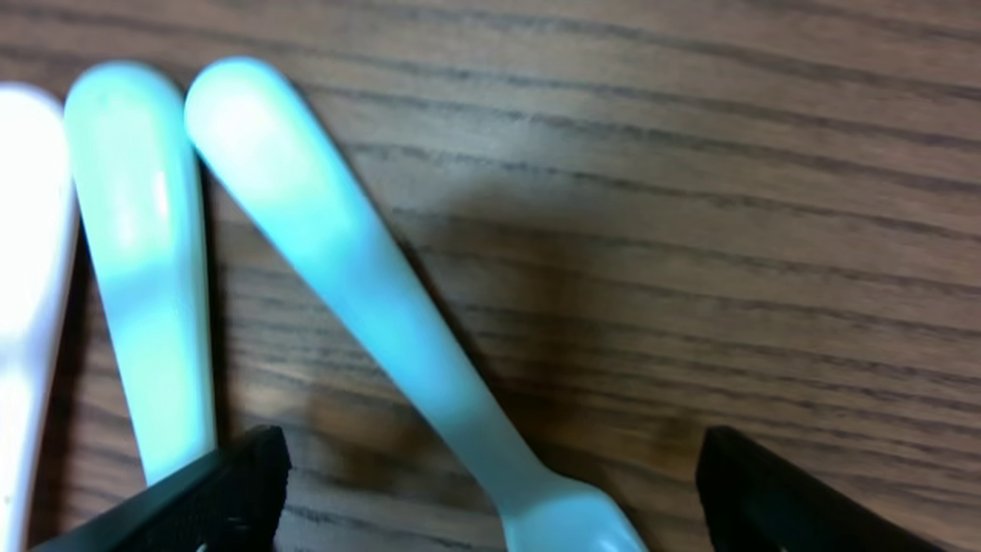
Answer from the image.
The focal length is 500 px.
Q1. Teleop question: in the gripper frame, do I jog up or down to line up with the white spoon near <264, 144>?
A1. Up

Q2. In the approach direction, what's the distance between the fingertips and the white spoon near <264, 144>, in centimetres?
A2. 2.4 cm

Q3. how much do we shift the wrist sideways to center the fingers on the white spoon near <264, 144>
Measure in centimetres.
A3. Left by 4.2 cm

